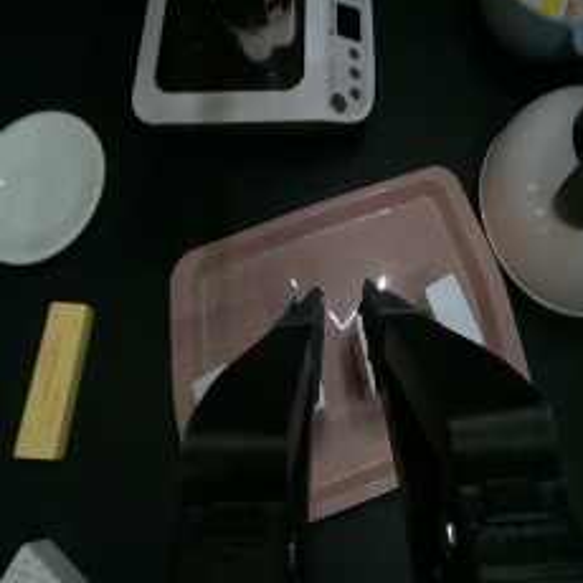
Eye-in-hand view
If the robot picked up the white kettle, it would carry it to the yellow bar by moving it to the left in the frame.
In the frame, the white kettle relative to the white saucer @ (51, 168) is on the right.
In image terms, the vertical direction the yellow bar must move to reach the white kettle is up.
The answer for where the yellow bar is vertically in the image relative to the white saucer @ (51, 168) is down.
